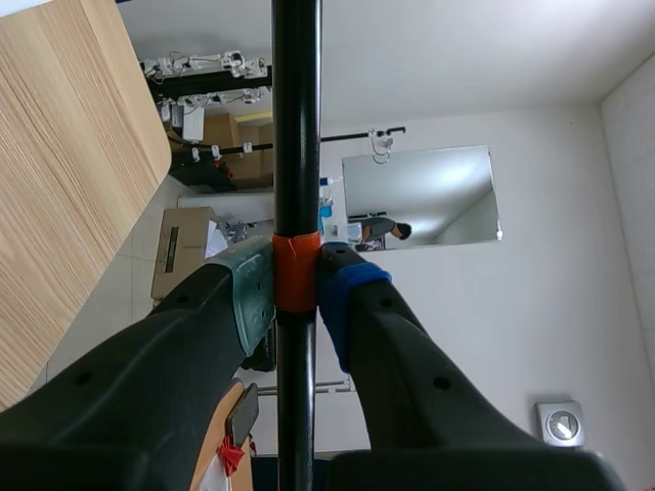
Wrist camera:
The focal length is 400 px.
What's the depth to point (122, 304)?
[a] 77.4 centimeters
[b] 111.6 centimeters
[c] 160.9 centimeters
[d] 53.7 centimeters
c

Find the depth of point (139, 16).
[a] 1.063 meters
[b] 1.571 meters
b

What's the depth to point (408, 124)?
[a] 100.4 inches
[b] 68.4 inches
a

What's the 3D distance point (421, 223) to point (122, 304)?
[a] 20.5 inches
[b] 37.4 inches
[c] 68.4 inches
c

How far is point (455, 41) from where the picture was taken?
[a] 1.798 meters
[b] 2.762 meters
a

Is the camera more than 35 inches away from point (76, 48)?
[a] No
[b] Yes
a

